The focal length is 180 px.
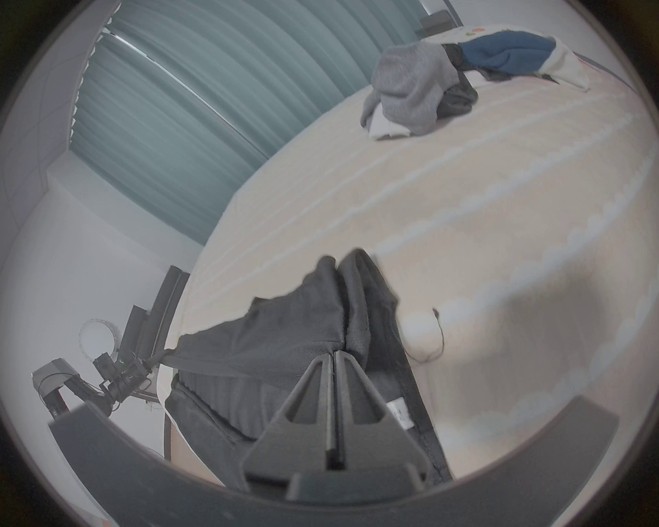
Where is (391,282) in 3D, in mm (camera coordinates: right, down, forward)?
(51, 15, 141)

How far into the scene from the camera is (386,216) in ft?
0.584

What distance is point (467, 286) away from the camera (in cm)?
10.3

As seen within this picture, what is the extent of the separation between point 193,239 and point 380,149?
274.2 centimetres

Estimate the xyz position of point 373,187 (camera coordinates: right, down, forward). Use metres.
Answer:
(0.057, -0.097, 0.214)

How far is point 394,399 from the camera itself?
8.8 centimetres

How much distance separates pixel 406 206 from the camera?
0.552 ft

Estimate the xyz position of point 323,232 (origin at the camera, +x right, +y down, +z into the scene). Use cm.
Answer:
(-0.7, -4.1, 23.2)

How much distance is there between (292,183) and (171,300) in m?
2.146

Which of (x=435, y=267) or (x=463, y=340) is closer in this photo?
(x=463, y=340)

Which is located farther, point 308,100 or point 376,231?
point 308,100

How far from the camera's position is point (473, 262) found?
10.6cm

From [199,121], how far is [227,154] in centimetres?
38.4

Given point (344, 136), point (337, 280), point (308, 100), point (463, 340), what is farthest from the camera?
point (308, 100)

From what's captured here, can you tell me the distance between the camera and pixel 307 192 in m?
0.334

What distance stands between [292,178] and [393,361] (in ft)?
1.641

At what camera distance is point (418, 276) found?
0.129 m

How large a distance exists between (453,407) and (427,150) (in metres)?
0.264

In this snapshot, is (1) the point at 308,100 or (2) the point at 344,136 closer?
(2) the point at 344,136

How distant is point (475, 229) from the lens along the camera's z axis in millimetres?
114

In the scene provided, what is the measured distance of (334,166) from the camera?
0.323 m

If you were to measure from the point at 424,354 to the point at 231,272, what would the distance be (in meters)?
0.419

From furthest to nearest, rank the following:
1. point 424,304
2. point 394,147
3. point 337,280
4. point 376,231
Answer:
1. point 394,147
2. point 376,231
3. point 337,280
4. point 424,304
